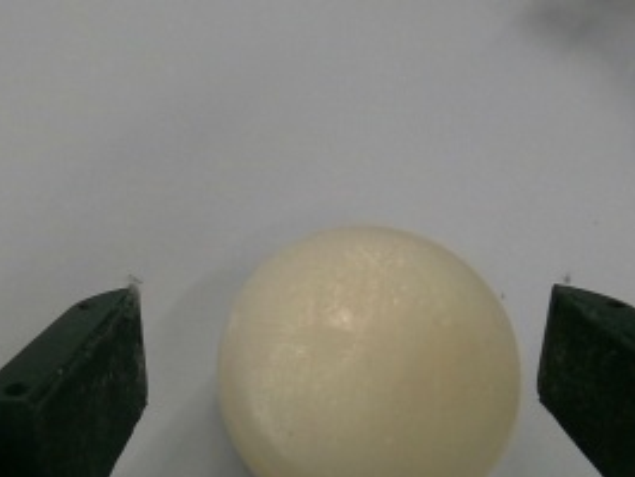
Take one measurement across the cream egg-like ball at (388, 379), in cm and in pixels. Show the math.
True size ≈ 6.3 cm
Opposite edges: (220, 379), (519, 379)
Size in the image = 519 - 220 = 299 px
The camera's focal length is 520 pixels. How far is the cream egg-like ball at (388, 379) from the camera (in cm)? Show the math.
Distance from the camera = focal length × true size / size in the image = 520 × 6.3 / 299 = 11.0 cm
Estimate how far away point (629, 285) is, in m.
0.155
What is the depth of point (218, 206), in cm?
16.2
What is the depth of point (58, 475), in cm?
6.8
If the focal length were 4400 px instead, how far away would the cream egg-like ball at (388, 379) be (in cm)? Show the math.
Distance from the camera = focal length × true size / size in the image = 4400 × 6.3 / 299 = 92.7 cm
